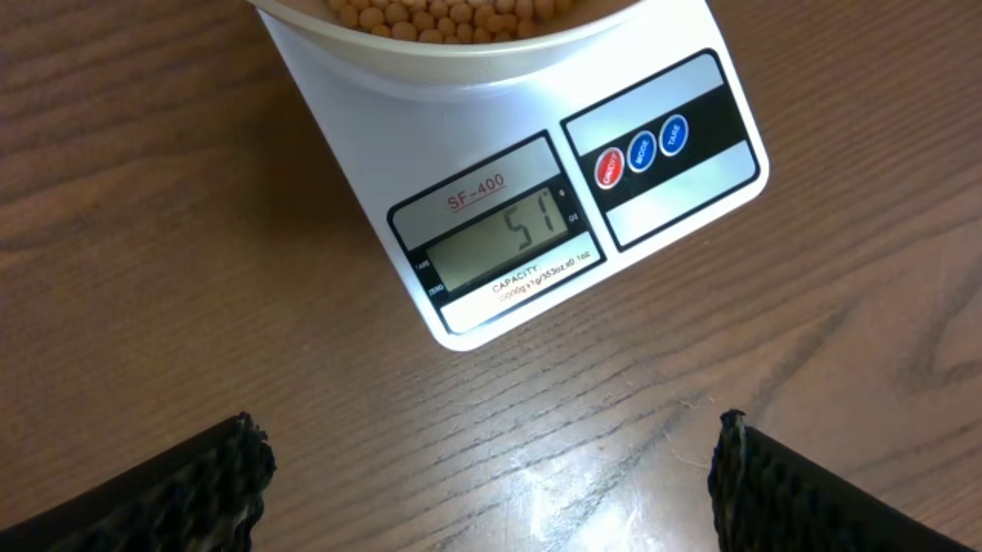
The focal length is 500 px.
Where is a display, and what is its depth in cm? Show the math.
Position in the image: (527, 224)
Opposite edges: (437, 270), (558, 210)
Size in pixels = sqrt((558 - 437)**2 + (270 - 210)**2) = 135 px
True size ~ 5.1 cm
Depth = focal length * true size / size in pixels = 500 * 5.1 / 135 = 18.9 cm
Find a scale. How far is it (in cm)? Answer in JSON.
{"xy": [530, 178], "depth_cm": 18.7}
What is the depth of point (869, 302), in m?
0.227
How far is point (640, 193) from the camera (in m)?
0.193
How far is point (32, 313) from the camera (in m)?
0.186
